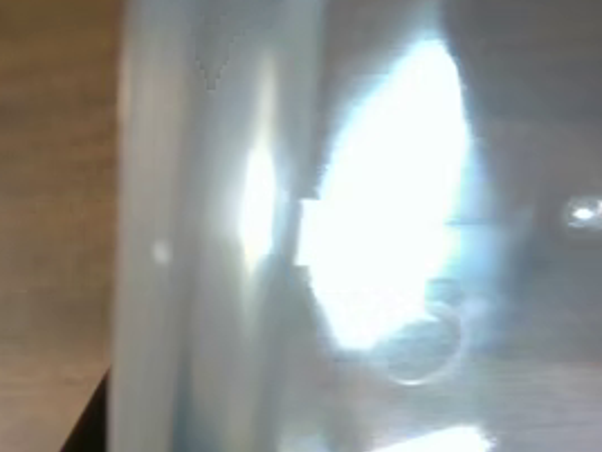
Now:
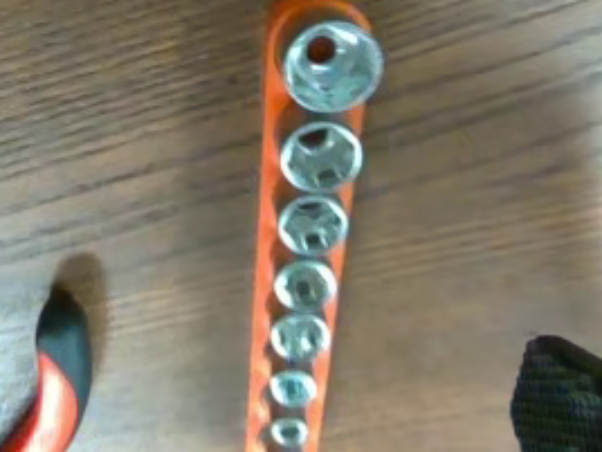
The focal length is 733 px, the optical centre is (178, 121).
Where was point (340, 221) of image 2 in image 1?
out of view
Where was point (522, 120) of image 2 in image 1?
[84, 117]
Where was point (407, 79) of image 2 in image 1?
out of view
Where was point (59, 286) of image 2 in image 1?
out of view
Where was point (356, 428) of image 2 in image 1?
out of view
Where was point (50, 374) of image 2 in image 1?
out of view
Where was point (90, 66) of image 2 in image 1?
out of view
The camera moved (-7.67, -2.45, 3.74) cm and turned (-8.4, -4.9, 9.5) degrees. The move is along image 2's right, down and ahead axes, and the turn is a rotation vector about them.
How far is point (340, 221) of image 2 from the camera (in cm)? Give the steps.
Match in image 1: out of view, so can't triangulate
Depth: about 13.2 cm
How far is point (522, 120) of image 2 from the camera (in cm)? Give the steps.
Match in image 1: (84, 117)
Lens distortion: small
Without the rotation = (84, 117) rotated by (8.4, 4.9, -9.5) degrees = (138, 20)
Disparity in x = 138 - 522 = -384 px
Pixels from centre = 138 - 178 = -40 px
Depth = (focal length * move right - pixels from centre * move ahead) / disparity = (733 * (-7.67) - (-40) * 3.74) / (-384) = (-5622.11 - (-149.6)) / (-384) = -5472.51 / (-384) = 14.3 cm
